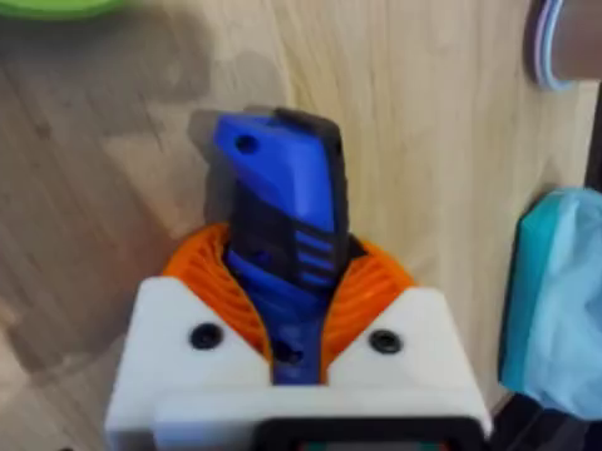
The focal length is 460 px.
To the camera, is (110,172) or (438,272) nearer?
(110,172)

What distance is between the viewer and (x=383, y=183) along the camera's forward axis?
24.8cm

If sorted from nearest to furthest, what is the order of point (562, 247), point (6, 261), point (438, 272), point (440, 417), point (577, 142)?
point (440, 417), point (6, 261), point (438, 272), point (562, 247), point (577, 142)

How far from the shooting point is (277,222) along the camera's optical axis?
165 millimetres

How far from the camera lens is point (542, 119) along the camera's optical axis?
13.60 inches

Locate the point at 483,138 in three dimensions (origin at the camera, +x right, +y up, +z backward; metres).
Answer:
(0.118, 0.057, -0.300)

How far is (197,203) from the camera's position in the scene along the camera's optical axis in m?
0.178

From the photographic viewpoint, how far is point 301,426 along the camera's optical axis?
0.320ft

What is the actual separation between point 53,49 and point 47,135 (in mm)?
25

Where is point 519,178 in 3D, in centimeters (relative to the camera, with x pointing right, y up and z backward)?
(16.6, 3.6, -35.3)

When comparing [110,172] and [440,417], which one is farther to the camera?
[110,172]

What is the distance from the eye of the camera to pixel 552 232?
1.190ft

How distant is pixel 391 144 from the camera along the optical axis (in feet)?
0.793

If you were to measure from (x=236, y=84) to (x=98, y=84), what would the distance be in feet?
0.165

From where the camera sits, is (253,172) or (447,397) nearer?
(447,397)

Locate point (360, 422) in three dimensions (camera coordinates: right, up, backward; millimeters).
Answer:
(13, -42, -99)

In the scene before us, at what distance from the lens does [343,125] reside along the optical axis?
215 mm

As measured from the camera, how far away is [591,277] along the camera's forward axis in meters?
0.367

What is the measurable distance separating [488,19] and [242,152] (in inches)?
7.24

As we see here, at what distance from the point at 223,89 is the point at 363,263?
8.2 cm

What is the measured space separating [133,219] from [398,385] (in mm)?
106

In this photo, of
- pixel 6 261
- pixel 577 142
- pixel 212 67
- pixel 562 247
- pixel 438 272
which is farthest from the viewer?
pixel 577 142

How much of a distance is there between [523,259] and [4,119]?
375 mm
